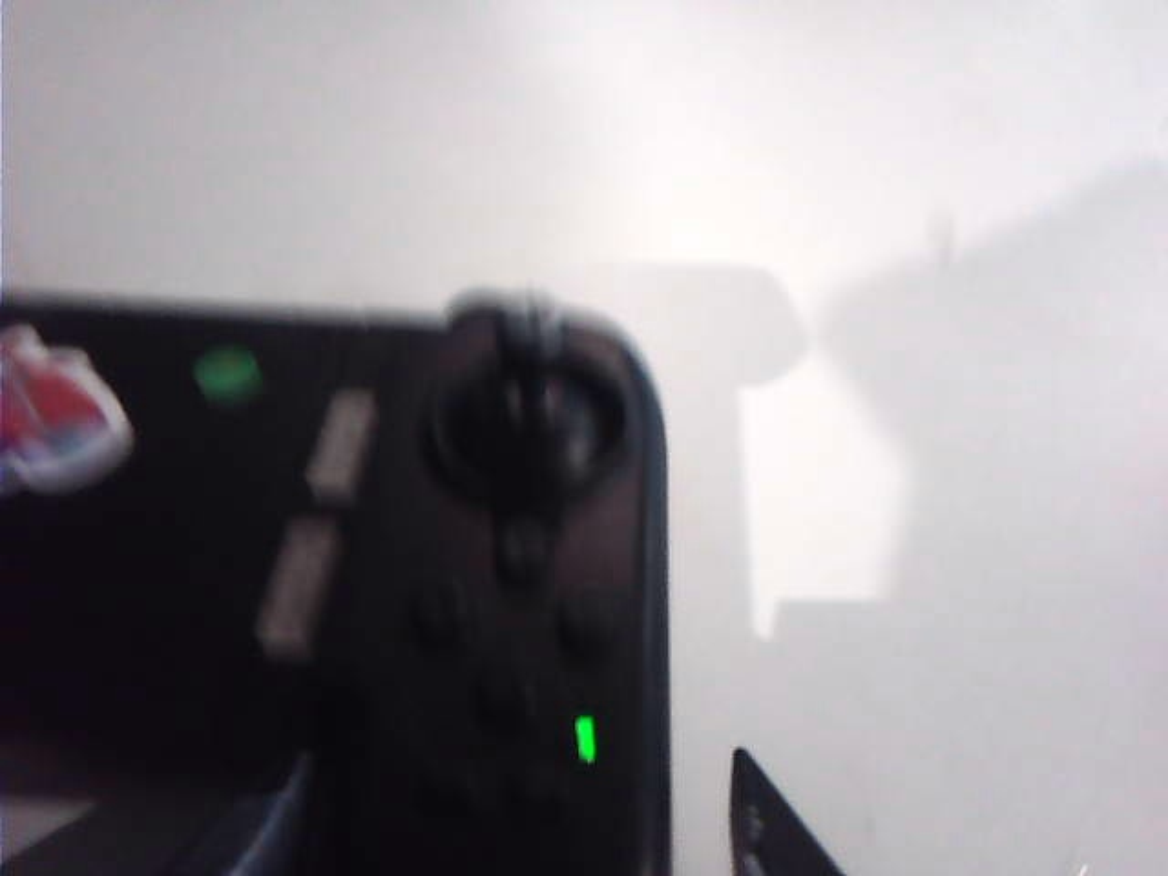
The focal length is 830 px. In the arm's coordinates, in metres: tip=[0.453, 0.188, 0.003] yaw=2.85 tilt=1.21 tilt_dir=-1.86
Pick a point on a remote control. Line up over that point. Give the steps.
Remote control: at (354, 548)
Where the gripper would land: (517, 758)
Offset right in the picture ≈ -0.024 m
Offset up in the picture ≈ 0.026 m
Picture right, in the arm's axes = (cos(yaw), sin(yaw)) = (cos(2.85), sin(2.85)) = (-0.958, 0.287)
Picture up, in the arm's axes = (-sin(yaw), cos(yaw)) = (-0.287, -0.958)
Move = offset right × picture right + offset up × picture up = -0.024 × (-0.958, 0.287) + 0.026 × (-0.287, -0.958) = (0.016, -0.032) m
New position = tip + move = (0.453, 0.188) + (0.016, -0.032) = (0.469, 0.156) m
Length of the move = √(0.016² + (-0.032)²) = 0.036 m
Lined up to begin with (within 0.02 m)? 0.036 ≥ 0.02, so no
